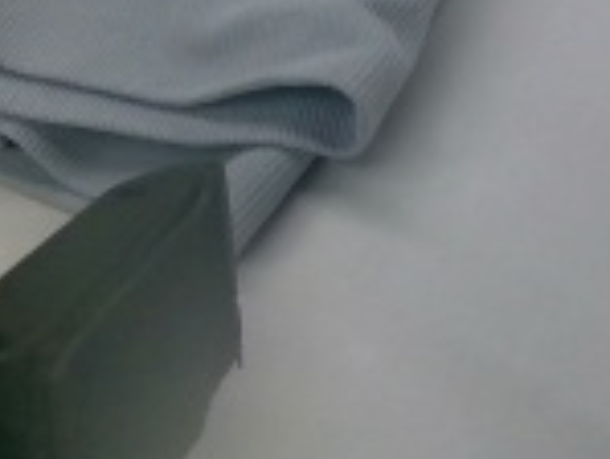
camera depth of pixel [395, 227] = 181 millimetres
greater camera distance (pixel [505, 174], pixel [133, 305]) = pixel [505, 174]
distance from pixel [133, 305] to pixel [284, 346] = 96 millimetres
lens-to-pixel [71, 120] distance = 201 millimetres
camera depth of pixel [489, 321] = 162 millimetres
estimated 3D distance, pixel [489, 30] to pixel [395, 227] = 62 millimetres
d(pixel [71, 120], pixel [505, 174]) = 91 millimetres
